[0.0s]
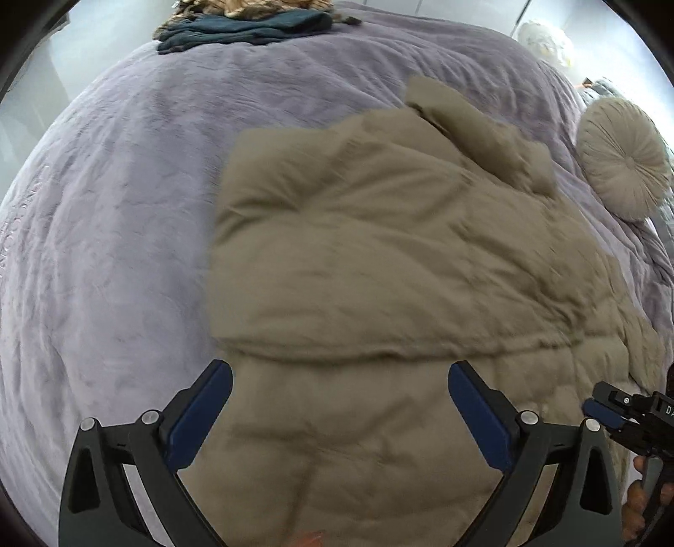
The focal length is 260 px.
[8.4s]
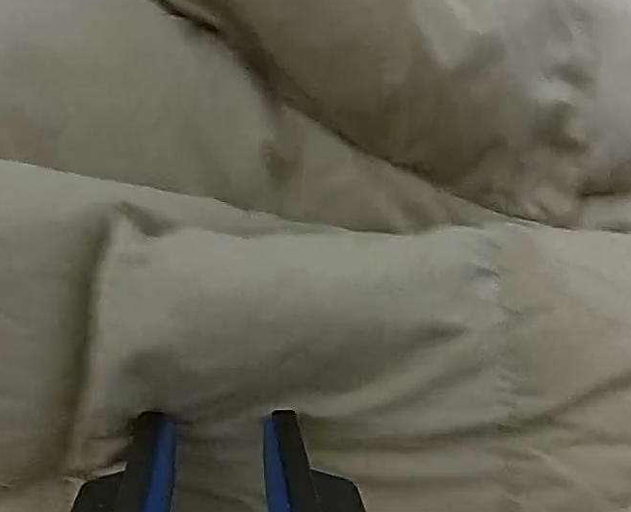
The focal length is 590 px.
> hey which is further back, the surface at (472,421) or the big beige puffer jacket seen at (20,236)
The surface at (472,421).
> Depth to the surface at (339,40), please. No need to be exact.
122 millimetres.
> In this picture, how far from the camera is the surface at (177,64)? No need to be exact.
123 millimetres.
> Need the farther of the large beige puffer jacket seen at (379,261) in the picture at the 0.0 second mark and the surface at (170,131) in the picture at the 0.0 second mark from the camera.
The surface at (170,131) in the picture at the 0.0 second mark.
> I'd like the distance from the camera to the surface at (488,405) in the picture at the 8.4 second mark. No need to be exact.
131 millimetres.
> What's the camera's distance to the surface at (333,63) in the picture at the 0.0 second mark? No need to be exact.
252 millimetres.
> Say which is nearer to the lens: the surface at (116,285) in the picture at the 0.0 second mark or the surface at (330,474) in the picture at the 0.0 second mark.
The surface at (330,474) in the picture at the 0.0 second mark.
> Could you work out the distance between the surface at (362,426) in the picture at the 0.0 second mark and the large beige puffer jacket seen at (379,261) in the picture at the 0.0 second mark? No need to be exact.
99 millimetres.
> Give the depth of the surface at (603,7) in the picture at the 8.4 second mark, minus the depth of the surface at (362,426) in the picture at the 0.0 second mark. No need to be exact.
45 millimetres.
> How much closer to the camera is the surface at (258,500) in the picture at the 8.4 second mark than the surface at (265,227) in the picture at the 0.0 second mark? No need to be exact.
39 millimetres.
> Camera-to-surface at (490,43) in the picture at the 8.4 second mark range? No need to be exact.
133 millimetres.
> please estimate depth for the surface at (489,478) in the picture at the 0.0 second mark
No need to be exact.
127 millimetres.
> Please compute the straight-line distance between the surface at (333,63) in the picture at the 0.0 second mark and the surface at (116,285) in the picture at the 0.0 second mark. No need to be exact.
355 millimetres.
